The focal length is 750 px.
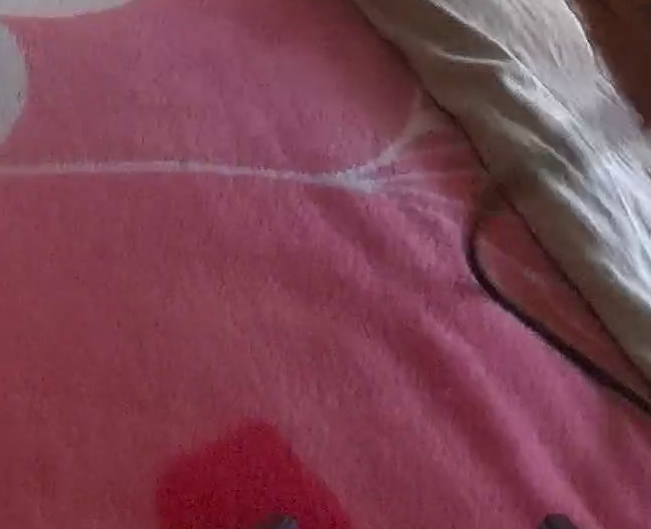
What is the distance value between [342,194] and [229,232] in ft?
0.138

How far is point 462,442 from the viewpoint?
7.53 inches

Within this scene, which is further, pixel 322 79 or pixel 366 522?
pixel 322 79

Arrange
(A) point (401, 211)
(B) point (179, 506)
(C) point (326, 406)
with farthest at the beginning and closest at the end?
1. (A) point (401, 211)
2. (C) point (326, 406)
3. (B) point (179, 506)

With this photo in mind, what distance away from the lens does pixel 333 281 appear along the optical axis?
20.5 centimetres

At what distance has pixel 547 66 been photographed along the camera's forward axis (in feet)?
1.025

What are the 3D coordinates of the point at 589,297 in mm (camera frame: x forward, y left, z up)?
(247, -91, -10)

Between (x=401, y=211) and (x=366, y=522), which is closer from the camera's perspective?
(x=366, y=522)

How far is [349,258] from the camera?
0.694ft

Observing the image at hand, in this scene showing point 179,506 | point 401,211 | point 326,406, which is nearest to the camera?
point 179,506

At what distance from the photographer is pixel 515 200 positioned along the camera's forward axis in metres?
0.260

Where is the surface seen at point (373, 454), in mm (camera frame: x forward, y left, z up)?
(179, -11, -46)

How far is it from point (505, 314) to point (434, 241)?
0.103 ft

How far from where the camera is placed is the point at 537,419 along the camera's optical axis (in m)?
0.207

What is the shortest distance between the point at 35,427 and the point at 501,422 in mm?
123

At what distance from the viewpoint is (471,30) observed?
27.6 cm

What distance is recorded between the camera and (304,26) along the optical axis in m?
0.267

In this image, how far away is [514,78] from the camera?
0.275m

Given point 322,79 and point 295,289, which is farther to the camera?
point 322,79

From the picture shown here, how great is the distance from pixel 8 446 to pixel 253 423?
2.25 inches

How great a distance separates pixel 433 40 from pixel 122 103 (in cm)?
12.8

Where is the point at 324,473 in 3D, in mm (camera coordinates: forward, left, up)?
(171, 1, -49)

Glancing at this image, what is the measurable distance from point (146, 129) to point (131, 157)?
0.040 ft
